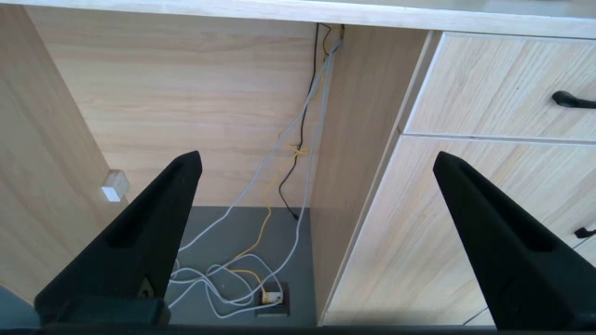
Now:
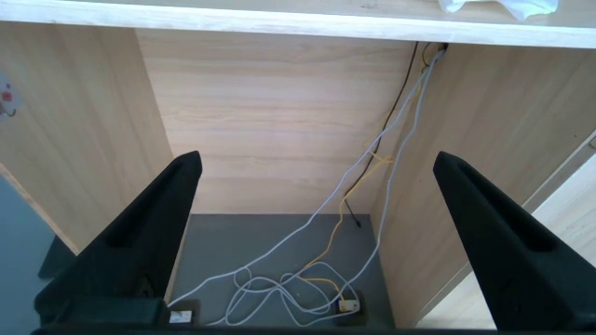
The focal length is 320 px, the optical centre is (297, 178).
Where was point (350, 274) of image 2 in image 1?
[276, 265]
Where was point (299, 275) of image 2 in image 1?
[226, 267]
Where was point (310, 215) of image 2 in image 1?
[248, 208]
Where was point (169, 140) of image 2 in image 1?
[91, 130]
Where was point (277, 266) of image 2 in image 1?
[204, 258]
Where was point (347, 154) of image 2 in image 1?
[273, 145]
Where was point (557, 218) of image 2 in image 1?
[397, 205]
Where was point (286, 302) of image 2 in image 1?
[209, 293]
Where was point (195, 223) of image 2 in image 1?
hidden
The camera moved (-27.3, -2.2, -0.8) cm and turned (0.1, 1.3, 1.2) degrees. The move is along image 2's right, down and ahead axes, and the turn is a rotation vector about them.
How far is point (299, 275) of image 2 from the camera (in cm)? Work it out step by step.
Same point in image 1: (226, 267)
Lens distortion: small
With the camera's turn undone = (226, 267) rotated by (-0.1, -1.3, -1.2) degrees = (220, 270)
Shift in x = 220 − 299 = -79 px
Pixels from centre = 220 − 297 = -77 px
Depth = (focal length × move right − pixels from centre × move ahead) / shift = (320 × (-27.3) − (-77) × (-0.8)) / (-79) = (-8736 − 61.6) / (-79) = -8797.6 / (-79) = 111.4 cm
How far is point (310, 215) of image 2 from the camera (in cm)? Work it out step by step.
Same point in image 1: (248, 208)
Lens distortion: small
With the camera's turn undone = (248, 208) rotated by (-0.1, -1.3, -1.2) degrees = (241, 210)
Shift in x = 241 − 310 = -69 px
Pixels from centre = 241 − 297 = -56 px
Depth = (focal length × move right − pixels from centre × move ahead) / shift = (320 × (-27.3) − (-56) × (-0.8)) / (-69) = (-8736 − 44.8) / (-69) = -8780.8 / (-69) = 127.3 cm
